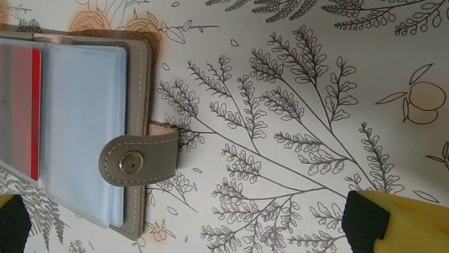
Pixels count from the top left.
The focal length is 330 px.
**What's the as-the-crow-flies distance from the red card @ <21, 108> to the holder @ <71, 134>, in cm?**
Estimated: 5.5 centimetres.

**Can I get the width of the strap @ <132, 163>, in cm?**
I'd say 2.2 centimetres.

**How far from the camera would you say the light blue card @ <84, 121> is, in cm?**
I'd estimate 17.9 centimetres.

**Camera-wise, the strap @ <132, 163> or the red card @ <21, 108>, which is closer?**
I'd say the strap.

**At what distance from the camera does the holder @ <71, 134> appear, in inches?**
I'd estimate 7.3 inches.

